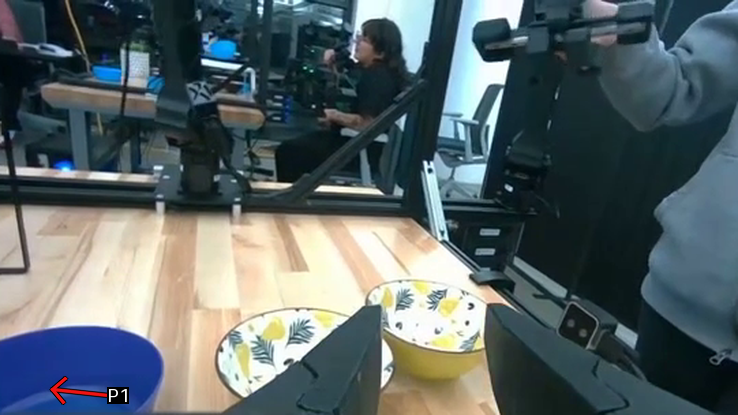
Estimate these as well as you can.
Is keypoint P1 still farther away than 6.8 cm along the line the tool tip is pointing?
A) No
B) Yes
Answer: B
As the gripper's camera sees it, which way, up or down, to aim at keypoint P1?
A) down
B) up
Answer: A
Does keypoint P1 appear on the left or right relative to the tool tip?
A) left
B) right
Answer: A
